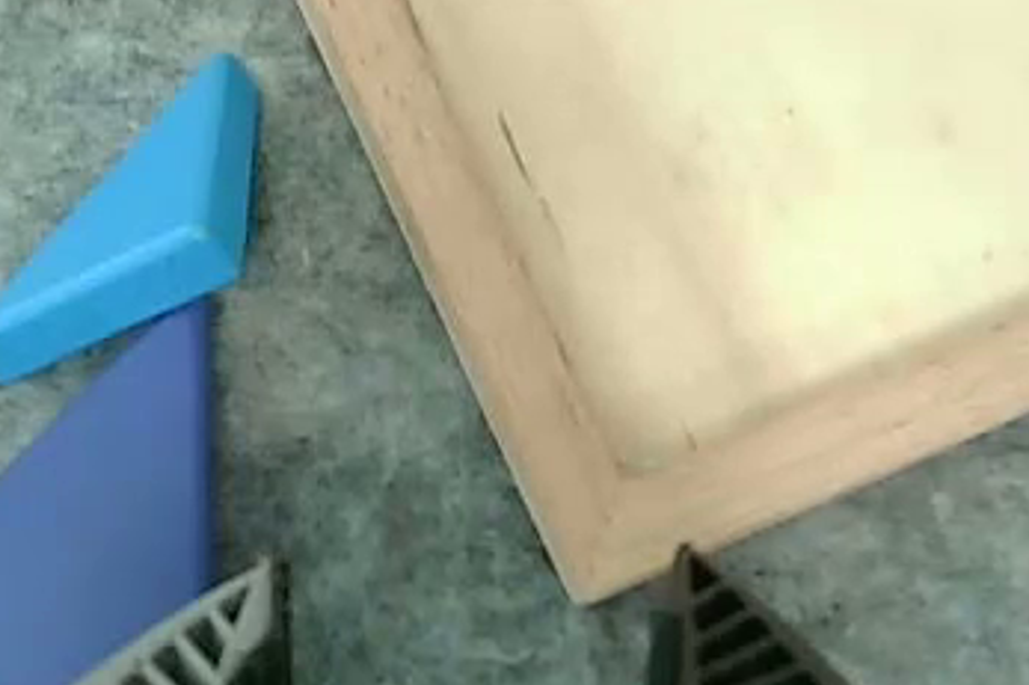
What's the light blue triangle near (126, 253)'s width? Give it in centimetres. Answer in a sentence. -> The true width of the light blue triangle near (126, 253) is 1.8 centimetres.
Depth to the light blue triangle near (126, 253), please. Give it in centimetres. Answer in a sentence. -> Seen from the camera, the light blue triangle near (126, 253) lies at a depth of 14.8 centimetres.
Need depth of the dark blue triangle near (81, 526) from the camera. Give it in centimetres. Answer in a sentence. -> The distance from the camera to the dark blue triangle near (81, 526) is 14.6 centimetres.
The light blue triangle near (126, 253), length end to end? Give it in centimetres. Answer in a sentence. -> The longest measurement of the light blue triangle near (126, 253) is around 3.9 centimetres.
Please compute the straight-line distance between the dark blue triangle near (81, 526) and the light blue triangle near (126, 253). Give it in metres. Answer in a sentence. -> The light blue triangle near (126, 253) lies at a distance from the dark blue triangle near (81, 526) of about 0.030 metres.
